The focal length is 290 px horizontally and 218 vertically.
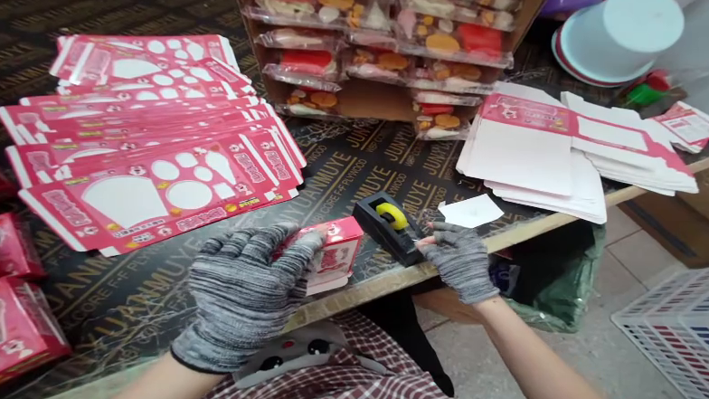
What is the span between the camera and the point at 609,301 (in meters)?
1.125

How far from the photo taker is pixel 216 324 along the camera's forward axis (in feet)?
0.660

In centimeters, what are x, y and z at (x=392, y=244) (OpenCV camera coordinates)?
(5.9, 9.2, 43.2)

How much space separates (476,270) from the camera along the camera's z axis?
0.319 metres

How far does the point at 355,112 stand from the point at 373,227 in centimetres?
35.7

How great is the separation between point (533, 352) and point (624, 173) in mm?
576

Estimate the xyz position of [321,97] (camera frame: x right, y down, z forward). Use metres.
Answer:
(-0.068, -0.284, 0.641)

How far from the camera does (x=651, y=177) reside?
0.577 meters

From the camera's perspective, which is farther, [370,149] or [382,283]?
[370,149]

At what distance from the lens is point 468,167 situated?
1.814 ft

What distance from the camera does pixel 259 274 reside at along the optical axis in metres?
0.192

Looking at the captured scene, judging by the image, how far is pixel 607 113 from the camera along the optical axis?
2.262 feet

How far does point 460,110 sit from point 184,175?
0.580 m

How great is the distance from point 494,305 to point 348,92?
604mm

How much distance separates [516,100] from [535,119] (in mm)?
82

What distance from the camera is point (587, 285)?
57.4cm

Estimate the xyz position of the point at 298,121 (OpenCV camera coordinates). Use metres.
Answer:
(-0.112, -0.210, 0.619)

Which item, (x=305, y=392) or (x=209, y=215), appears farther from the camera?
(x=209, y=215)

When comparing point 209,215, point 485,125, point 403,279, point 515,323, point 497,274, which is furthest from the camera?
point 497,274

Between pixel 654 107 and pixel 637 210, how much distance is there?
80.7cm

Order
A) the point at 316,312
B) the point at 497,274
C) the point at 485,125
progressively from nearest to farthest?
1. the point at 316,312
2. the point at 485,125
3. the point at 497,274

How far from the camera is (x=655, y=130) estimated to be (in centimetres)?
71.5
